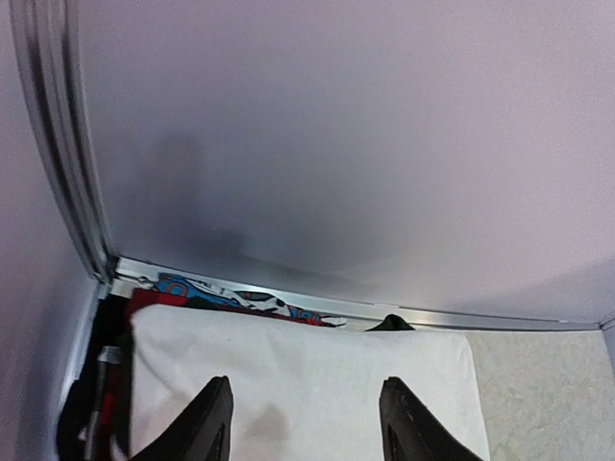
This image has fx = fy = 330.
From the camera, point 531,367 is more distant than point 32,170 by 284 mm.
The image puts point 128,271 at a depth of 351 mm.
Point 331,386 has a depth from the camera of 179 mm.
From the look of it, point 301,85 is 186 mm from the camera.
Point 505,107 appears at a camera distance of 186 mm.
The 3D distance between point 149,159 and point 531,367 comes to 664 mm.
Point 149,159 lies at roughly 234 mm from the camera.
